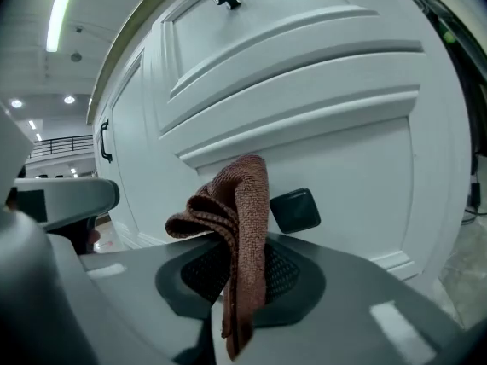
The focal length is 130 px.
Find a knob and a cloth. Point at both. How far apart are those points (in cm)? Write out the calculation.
Knob: at (295, 210), depth ≈ 8.2 cm
Cloth: at (235, 227), depth ≈ 8.2 cm
Gap across the image ≈ 4.2 cm
Depth gap = 8.2 - 8.2 = 0.0 cm
Distance = sqrt(gap across the image^2 + depth gap^2) = sqrt(4.2^2 + 0.0^2) = 4.2 cm
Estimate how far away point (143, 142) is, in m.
0.172
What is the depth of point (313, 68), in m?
0.069
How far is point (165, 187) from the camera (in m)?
0.159
